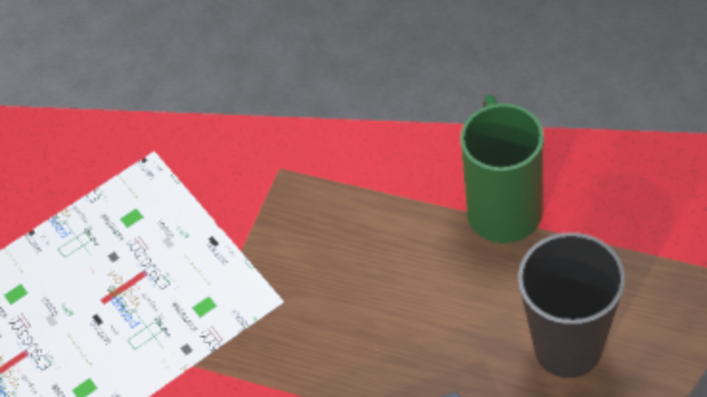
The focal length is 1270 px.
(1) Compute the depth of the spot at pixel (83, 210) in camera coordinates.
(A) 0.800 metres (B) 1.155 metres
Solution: (B)
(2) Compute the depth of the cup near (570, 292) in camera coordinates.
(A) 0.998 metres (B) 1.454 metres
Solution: (A)
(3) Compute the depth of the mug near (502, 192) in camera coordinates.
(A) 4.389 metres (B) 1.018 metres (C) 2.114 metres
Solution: (B)
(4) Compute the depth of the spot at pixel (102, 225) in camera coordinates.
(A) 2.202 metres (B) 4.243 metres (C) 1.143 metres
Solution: (C)
